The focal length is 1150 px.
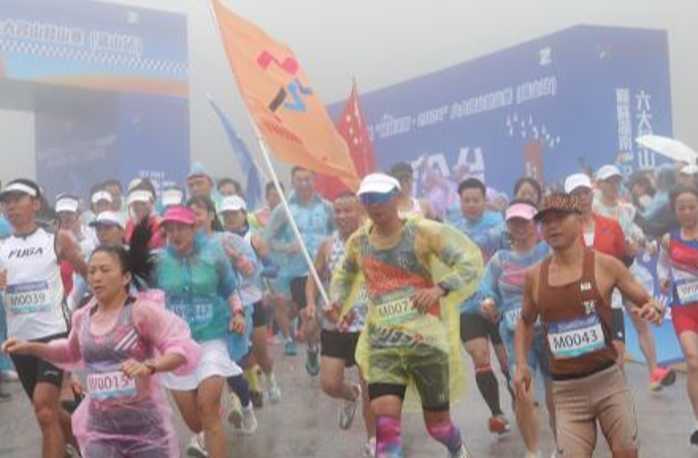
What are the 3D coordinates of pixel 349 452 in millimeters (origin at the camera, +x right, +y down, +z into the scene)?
(-2, 1653, 8628)

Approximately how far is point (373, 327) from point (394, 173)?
438cm

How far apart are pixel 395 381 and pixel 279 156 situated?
3013mm

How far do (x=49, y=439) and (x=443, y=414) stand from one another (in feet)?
7.81

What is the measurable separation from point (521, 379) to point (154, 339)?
7.07 ft

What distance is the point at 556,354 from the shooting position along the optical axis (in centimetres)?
569

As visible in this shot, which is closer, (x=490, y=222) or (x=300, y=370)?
(x=490, y=222)

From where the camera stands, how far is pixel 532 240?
8083 millimetres

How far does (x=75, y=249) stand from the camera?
24.4 feet

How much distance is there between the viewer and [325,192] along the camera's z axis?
12.8 m

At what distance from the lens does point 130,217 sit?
37.5 ft

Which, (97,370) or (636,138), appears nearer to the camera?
(97,370)

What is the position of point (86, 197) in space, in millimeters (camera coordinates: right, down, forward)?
(-6982, -831, 30034)

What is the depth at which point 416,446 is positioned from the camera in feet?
29.6

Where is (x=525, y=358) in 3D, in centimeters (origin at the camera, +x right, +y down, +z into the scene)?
(93, 68, 623)

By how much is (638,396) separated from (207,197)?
450 cm

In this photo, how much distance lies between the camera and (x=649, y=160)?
20.9 m

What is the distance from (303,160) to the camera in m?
8.95

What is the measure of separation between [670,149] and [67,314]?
45.6ft

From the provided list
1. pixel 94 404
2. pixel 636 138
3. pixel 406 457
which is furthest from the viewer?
pixel 636 138

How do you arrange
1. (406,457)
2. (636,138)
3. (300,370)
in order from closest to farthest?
(406,457)
(300,370)
(636,138)

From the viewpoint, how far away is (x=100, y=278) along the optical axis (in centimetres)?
524

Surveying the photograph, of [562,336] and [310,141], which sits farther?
[310,141]
